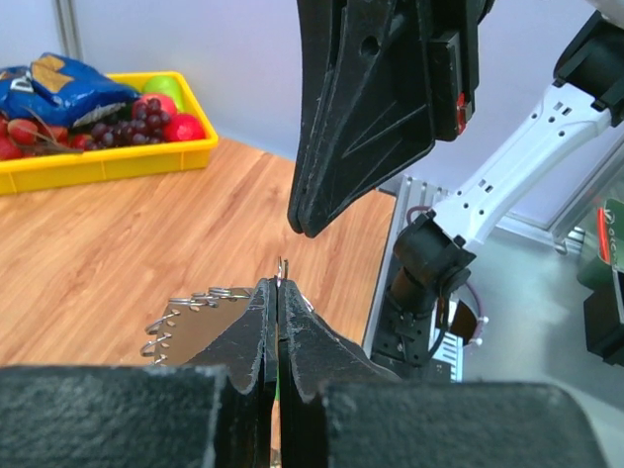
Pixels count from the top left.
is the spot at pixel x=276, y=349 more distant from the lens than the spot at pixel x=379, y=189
Nope.
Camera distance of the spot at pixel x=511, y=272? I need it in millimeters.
720
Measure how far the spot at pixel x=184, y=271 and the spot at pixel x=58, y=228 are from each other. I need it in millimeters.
191
